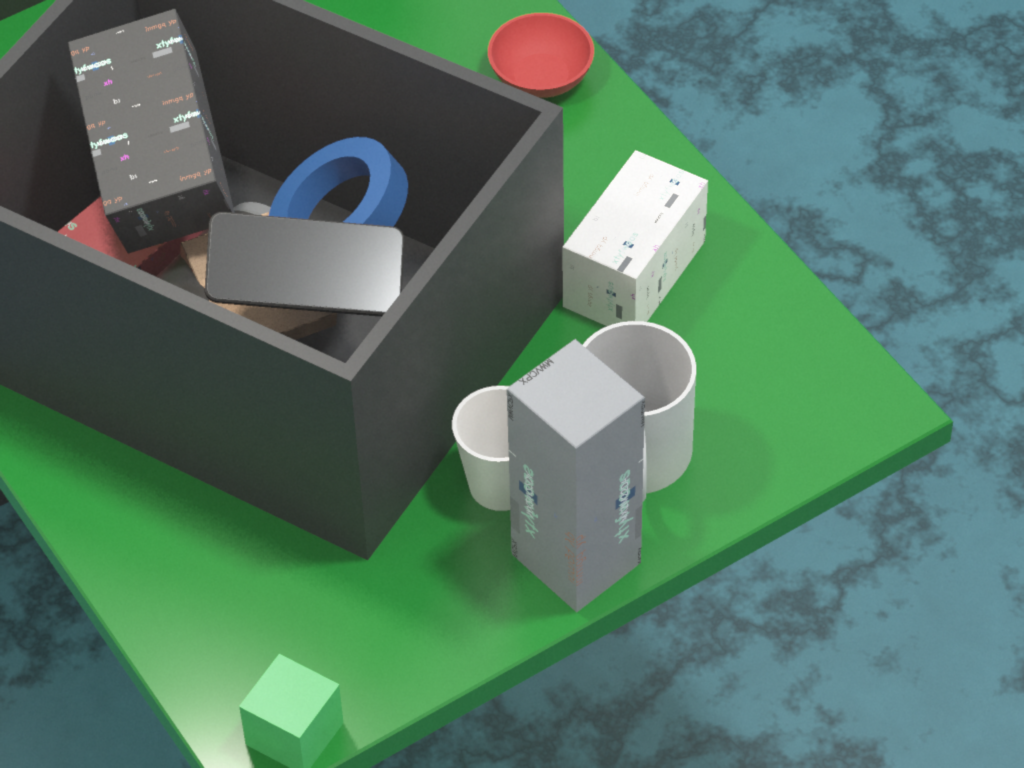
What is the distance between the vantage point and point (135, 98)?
2.368 metres

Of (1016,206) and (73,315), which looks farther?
(1016,206)

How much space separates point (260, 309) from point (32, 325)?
0.173 metres

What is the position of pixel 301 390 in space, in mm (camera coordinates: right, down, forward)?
(-151, 5, 2232)

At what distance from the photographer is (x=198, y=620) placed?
233.0cm

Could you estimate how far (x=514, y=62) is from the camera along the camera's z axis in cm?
267.1

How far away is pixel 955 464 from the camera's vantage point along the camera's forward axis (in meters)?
3.202

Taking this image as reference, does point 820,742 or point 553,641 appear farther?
point 820,742

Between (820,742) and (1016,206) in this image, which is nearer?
(820,742)

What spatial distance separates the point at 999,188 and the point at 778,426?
3.552 ft

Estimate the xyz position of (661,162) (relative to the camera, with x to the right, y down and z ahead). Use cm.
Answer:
(12.0, -17.8, 250.4)

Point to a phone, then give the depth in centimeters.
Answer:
(303,264), 231.5 centimeters

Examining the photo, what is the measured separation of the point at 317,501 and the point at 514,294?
0.751 ft

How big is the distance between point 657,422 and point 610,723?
75.3cm

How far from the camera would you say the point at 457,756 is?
9.835ft

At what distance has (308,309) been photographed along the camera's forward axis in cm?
230.9

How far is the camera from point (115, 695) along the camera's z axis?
3.048 metres

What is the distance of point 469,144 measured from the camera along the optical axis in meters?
2.420
